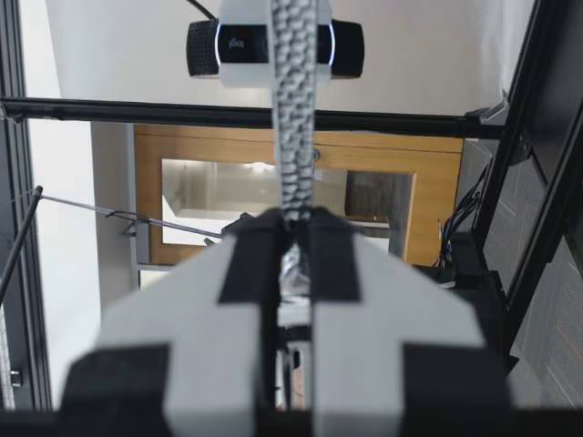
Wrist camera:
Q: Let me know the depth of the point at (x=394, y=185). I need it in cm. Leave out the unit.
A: 444.7
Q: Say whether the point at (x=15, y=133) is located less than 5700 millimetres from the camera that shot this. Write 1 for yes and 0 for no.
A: 1
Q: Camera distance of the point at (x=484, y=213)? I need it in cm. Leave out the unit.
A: 77.6
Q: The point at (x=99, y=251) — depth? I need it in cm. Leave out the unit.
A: 371.5
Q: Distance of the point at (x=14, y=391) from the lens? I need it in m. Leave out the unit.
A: 3.911
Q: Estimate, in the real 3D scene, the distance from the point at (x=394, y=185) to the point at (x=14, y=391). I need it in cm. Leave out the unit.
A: 307.1
